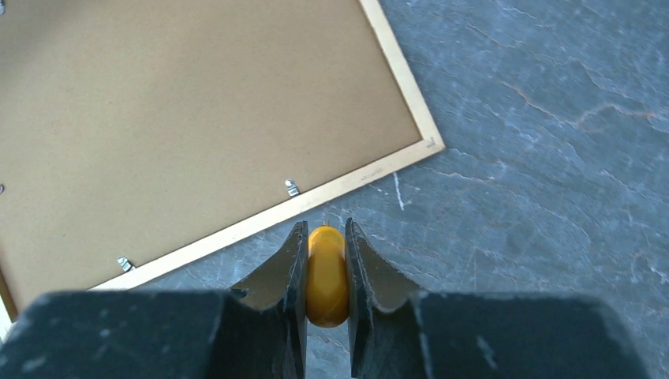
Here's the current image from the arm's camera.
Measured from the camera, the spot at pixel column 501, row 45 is 0.315 m away.
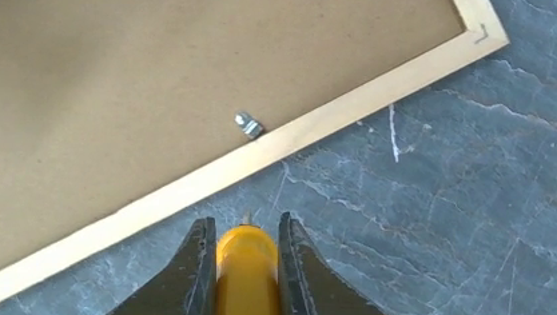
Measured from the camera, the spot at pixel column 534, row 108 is 0.300 m away.
